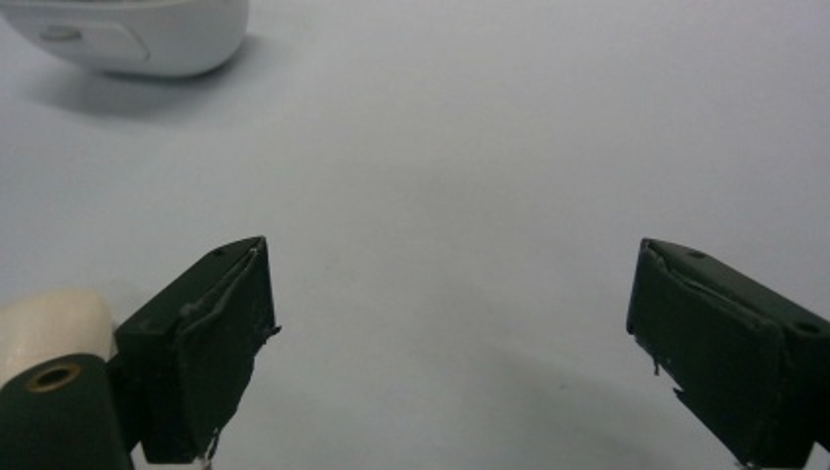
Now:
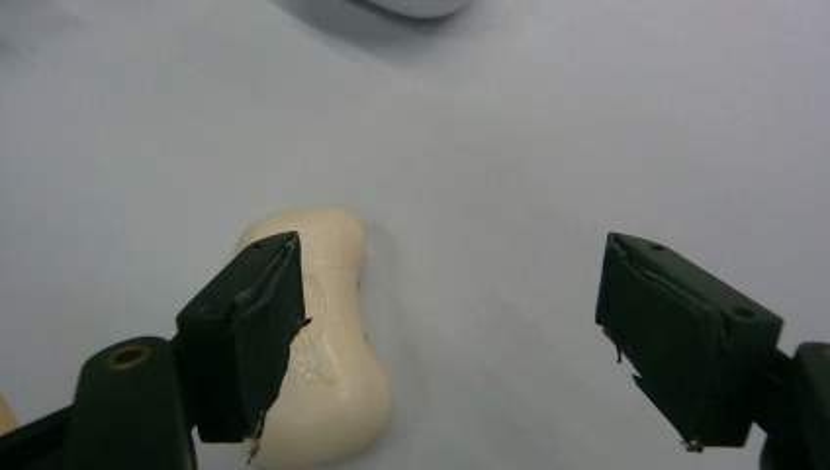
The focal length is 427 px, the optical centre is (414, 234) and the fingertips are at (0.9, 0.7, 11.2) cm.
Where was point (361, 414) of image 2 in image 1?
out of view
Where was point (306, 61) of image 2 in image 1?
[69, 146]
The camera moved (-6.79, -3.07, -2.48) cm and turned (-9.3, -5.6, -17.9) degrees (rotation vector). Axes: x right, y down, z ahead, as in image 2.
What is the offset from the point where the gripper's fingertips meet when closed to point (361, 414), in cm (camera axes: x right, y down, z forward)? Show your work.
Match in image 1: out of view, so can't triangulate
Depth by eye ≈ 13.3 cm
Right of the camera = (x - centre x) * depth / focal length = (361 - 414) * 13.3 / 427 = -1.7 cm
Down from the camera = (y - centre y) * depth / focal length = (414 - 234) * 13.3 / 427 = 5.6 cm
Offset = (right, down, depth) - fingertips = (-1.7, 5.6, 13.3) - (0.9, 0.7, 11.2) = (-2.6, 4.9, 2.1) cm
Is that point where the fingertips would close? no
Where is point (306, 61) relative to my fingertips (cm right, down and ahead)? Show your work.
Match in image 1: (69, 146)
Lens distortion: small
Without the rotation = (69, 146) rotated by (9.3, 5.6, 17.9) degrees = (166, -17)
Parallax in x = 166 - 306 = -140 px
Pixels from centre = 166 - 414 = -248 px
Depth = (focal length * move right - pixels from centre * move ahead) / parallax = (427 * (-6.79) - (-248) * (-2.48)) / (-140) = (-2899.33 - 615.04) / (-140) = -3514.37 / (-140) = 25.1 cm
Right of the camera = (x - centre x) * depth / focal length = (306 - 414) * 25.1 / 427 = -6.3 cm
Down from the camera = (y - centre y) * depth / focal length = (61 - 234) * 25.1 / 427 = -10.2 cm
Offset = (right, down, depth) - fingertips = (-6.3, -10.2, 25.1) - (0.9, 0.7, 11.2) = (-7.2, -10.9, 13.9) cm
Is that point where the fingertips would close? no
